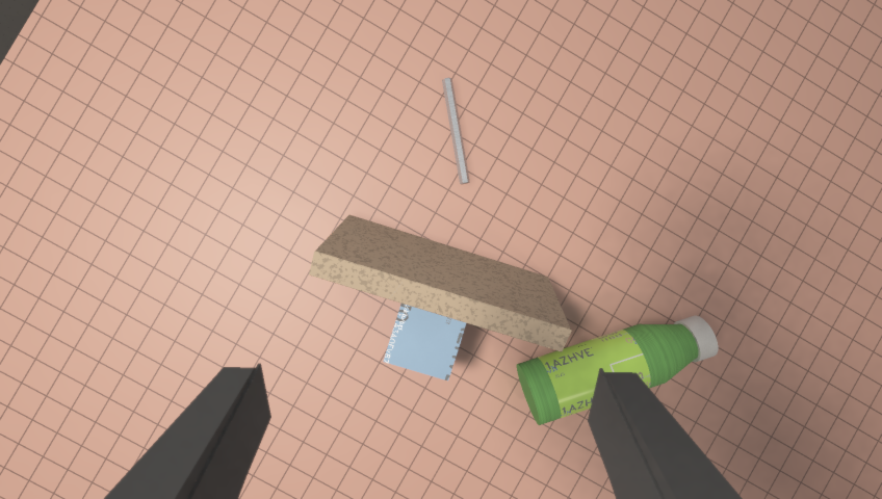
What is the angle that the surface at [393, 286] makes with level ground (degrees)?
20

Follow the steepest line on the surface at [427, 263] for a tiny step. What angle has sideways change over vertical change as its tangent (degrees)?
20

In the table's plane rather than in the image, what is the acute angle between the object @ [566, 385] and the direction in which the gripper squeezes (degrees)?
18

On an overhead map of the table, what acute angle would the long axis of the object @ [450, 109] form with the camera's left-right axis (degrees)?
80

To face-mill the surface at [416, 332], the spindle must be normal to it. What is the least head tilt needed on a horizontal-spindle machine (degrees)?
90

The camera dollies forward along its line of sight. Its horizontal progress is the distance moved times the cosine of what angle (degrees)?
87

